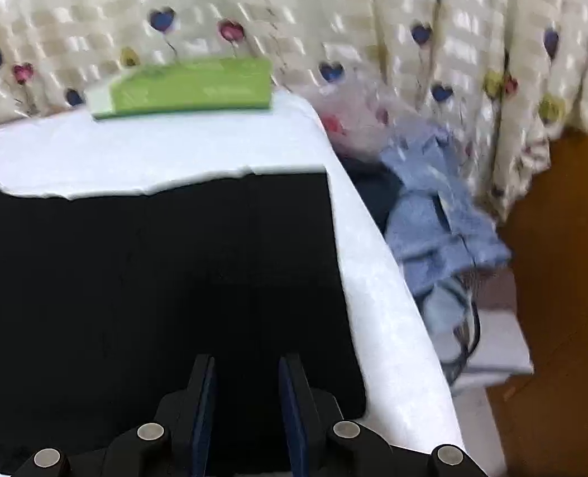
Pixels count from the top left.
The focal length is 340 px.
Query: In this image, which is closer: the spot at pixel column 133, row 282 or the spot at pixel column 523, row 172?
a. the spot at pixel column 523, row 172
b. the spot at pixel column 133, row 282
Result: b.
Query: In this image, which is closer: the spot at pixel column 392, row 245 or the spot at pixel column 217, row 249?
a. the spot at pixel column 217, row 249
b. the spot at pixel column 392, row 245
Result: a.
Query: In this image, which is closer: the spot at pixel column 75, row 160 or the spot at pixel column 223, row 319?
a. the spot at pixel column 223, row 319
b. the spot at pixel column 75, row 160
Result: a.
